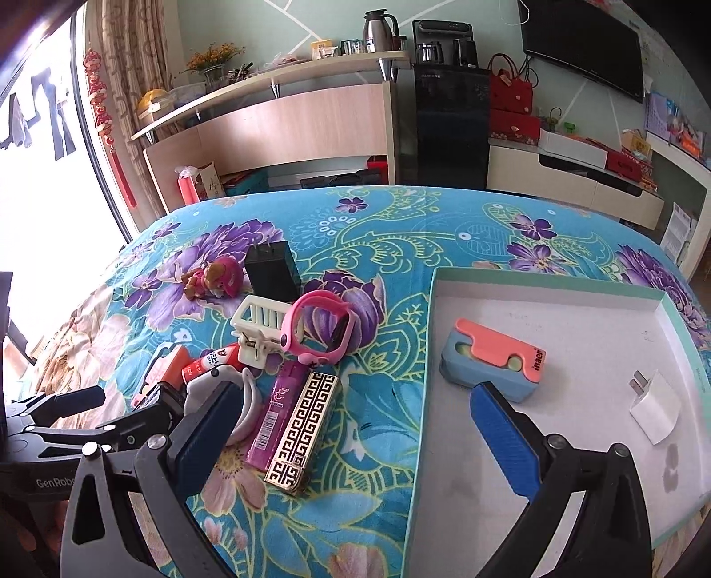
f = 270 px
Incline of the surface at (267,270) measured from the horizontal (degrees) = 88
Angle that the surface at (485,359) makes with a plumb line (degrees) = 82
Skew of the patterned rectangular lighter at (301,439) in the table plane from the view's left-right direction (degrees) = 73
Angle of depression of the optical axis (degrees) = 42
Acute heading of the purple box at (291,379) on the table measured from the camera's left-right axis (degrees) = 75
